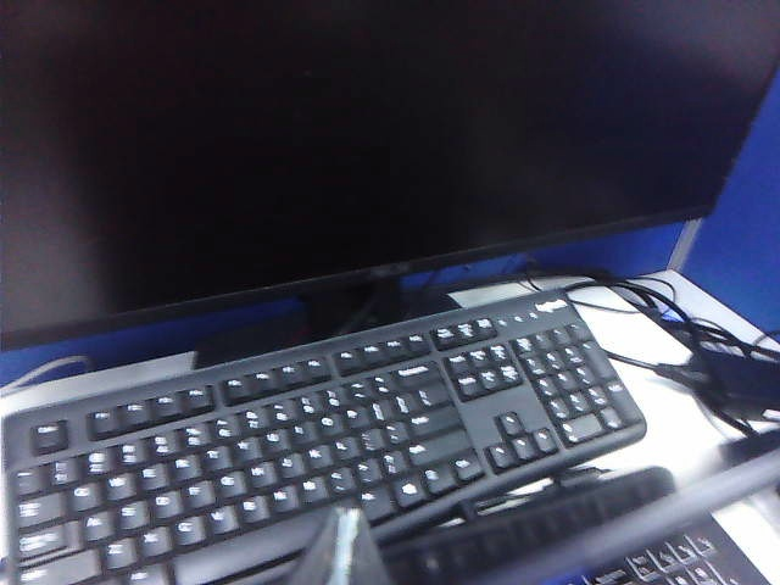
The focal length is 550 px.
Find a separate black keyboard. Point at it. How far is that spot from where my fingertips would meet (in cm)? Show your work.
Where the fingertips would meet: at (346, 515), depth ≈ 9.5 cm
Separate black keyboard: at (201, 475), depth ≈ 35.3 cm
Ahead = object depth − fingertip depth = 35.3 − 9.5 = 25.8 cm
Right of the fingertips ≈ -11.7 cm
Down from the fingertips ≈ 7.7 cm
Straight-line distance = √(ahead² + right² + down²) = √(25.8² + (-11.7)² + 7.7²) = 29.4 cm
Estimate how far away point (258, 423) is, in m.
0.380
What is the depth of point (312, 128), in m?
0.293
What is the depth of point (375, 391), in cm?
41.1
